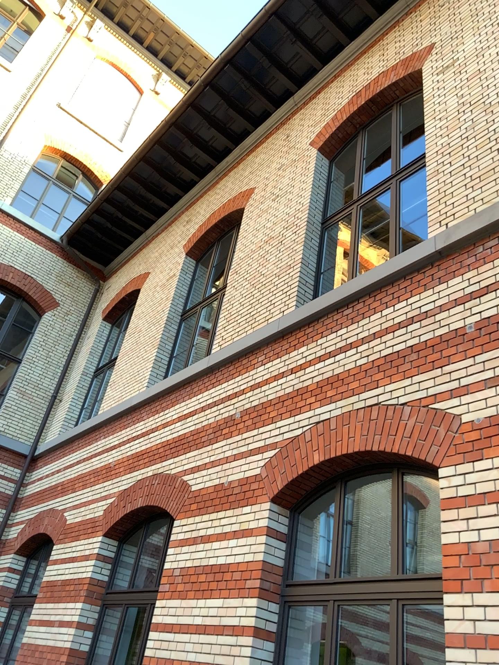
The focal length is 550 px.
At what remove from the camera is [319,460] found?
4660mm

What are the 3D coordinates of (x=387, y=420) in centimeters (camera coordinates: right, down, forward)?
(108, 74, 430)

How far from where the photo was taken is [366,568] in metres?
4.22

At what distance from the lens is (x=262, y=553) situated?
4.64 metres

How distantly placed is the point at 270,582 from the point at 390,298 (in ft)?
8.57

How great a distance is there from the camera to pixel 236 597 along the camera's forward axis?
4.81 metres

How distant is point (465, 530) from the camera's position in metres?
3.35

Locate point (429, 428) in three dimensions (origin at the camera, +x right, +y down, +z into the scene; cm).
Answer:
(129, 74, 395)

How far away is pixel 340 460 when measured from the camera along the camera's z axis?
4555mm

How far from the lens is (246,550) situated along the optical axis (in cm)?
483

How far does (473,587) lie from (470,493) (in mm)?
537

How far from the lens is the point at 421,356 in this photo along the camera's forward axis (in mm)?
4363

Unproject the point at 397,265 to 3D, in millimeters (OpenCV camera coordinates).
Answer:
(1335, -545, 4945)

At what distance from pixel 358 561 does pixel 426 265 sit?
2.52m

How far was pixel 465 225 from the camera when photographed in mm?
4473
